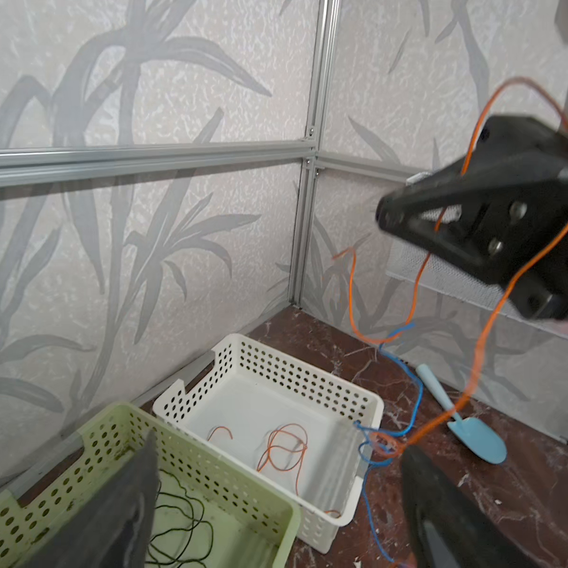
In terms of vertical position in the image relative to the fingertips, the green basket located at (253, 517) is further down.
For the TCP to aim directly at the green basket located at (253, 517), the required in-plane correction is 3.2 centimeters to the left and 34.4 centimeters down.
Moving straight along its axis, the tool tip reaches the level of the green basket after 17.2 centimeters.
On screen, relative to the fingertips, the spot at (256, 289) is higher.
